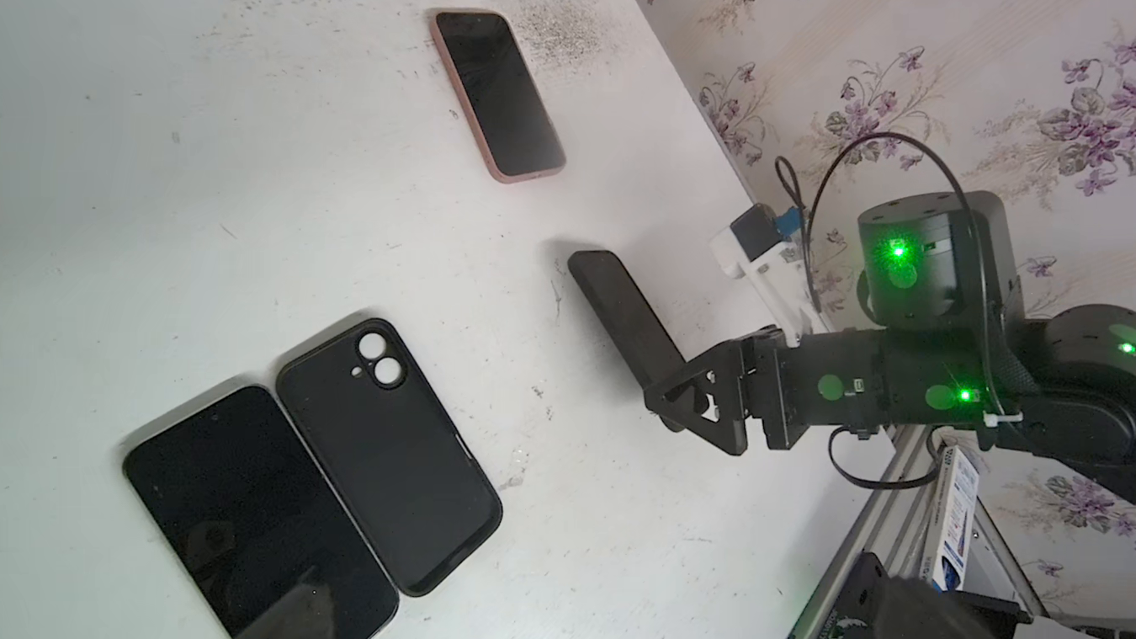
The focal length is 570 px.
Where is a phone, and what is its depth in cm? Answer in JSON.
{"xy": [506, 117], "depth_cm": 47.9}
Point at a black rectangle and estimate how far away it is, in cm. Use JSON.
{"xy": [225, 478], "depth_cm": 29.7}
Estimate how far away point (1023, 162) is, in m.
0.549
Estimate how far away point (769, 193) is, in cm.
73.5
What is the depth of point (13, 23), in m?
0.319
